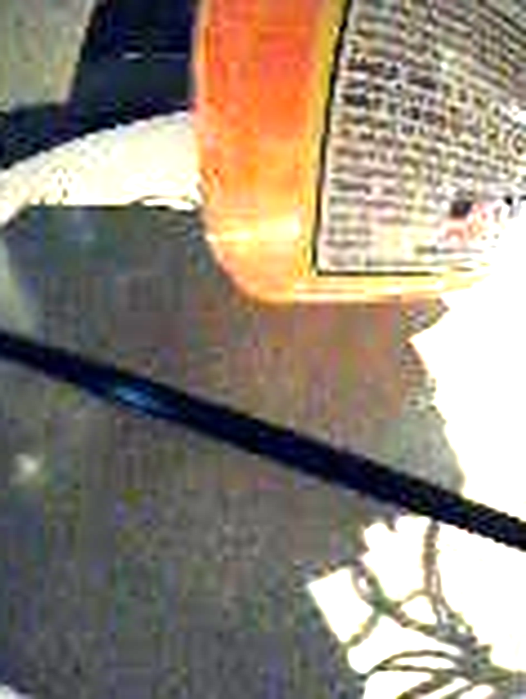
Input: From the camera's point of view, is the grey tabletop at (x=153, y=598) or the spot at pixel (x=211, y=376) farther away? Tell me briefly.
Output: The spot at pixel (x=211, y=376).
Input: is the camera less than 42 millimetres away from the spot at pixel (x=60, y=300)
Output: No.
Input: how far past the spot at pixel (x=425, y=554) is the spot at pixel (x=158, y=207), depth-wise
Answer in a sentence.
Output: I'd say 108 millimetres.
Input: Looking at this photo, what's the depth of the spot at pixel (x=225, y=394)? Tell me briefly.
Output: Close to 76 millimetres.
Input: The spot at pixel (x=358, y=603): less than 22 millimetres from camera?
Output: No.
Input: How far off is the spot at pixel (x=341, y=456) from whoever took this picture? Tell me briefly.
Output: 68 millimetres or so.
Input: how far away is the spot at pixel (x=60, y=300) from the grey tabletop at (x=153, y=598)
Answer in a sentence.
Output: That's roughly 94 millimetres.
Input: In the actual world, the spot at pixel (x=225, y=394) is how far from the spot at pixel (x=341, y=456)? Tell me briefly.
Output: Straight line: 30 millimetres.
